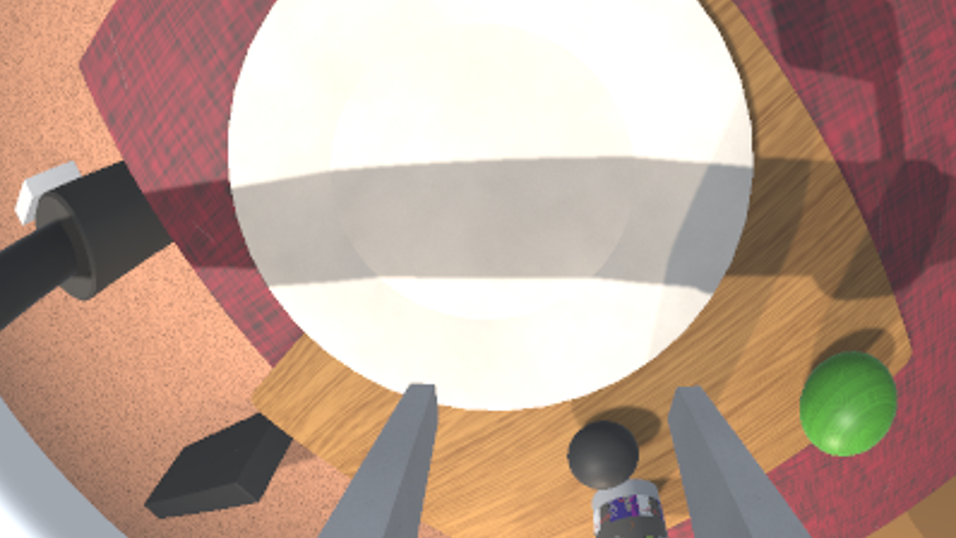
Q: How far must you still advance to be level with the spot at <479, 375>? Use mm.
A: 91 millimetres more.
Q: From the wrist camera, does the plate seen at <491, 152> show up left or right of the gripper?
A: Left, that's it.
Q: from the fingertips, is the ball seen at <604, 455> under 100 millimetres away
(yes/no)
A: no
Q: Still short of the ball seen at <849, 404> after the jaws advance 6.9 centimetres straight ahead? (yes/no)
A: no
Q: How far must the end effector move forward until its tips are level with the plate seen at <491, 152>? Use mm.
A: Looks like 100 millimetres.
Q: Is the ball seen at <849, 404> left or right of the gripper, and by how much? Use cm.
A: Roughly 17.1 centimetres to the right for the ball seen at <849, 404>.
